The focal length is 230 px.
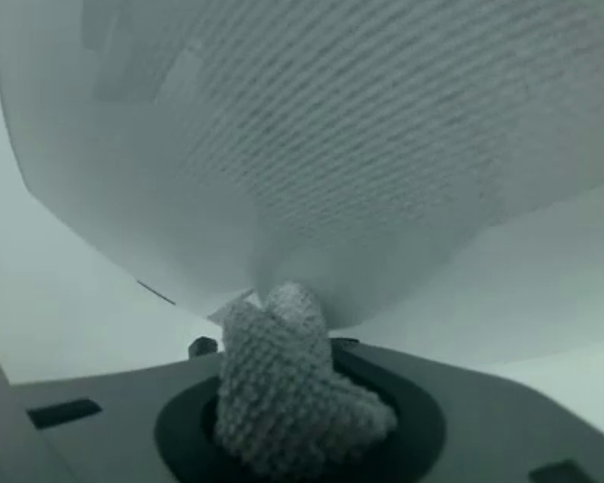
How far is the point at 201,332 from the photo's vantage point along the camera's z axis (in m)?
0.474

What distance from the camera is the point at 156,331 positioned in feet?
1.364

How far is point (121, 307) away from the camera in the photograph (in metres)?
0.381

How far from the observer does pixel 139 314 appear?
1.320 ft

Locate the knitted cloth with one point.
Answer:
(283, 388)

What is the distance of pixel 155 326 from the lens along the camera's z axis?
0.416 metres

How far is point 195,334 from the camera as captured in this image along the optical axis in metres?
0.465
